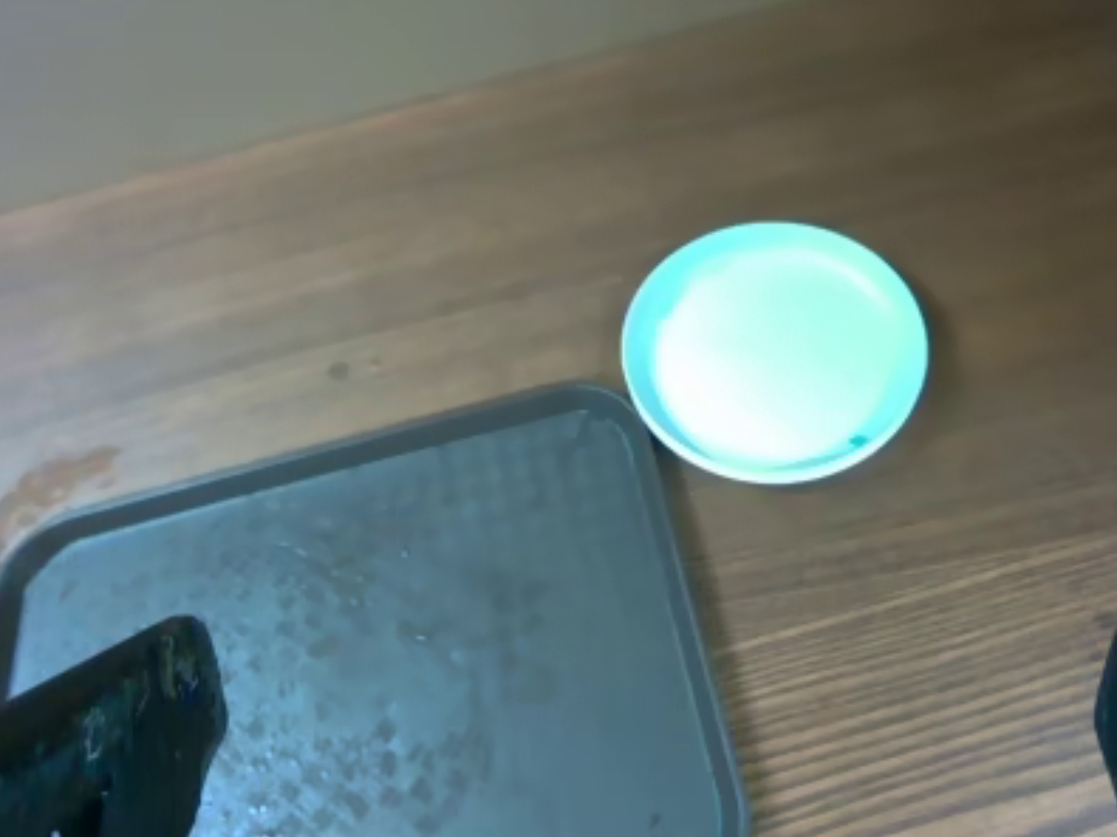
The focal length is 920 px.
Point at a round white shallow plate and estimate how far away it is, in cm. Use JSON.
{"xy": [770, 326], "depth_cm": 59.6}
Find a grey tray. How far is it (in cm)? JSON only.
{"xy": [425, 572], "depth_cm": 53.3}
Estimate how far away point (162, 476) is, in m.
0.59
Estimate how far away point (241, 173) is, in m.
0.75
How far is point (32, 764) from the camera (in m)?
0.07
